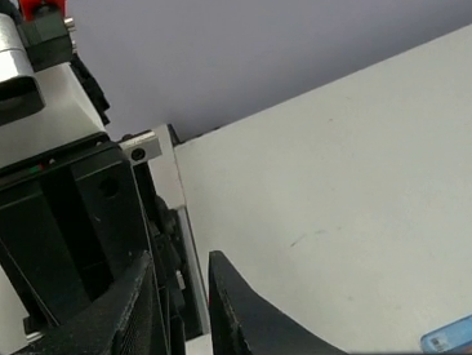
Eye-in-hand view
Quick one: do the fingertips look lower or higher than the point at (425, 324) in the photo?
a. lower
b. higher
b. higher

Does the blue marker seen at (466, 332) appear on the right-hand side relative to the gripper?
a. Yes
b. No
a. Yes

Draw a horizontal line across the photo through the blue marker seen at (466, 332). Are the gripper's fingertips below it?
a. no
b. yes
a. no

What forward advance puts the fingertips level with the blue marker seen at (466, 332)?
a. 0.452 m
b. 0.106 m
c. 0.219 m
b. 0.106 m

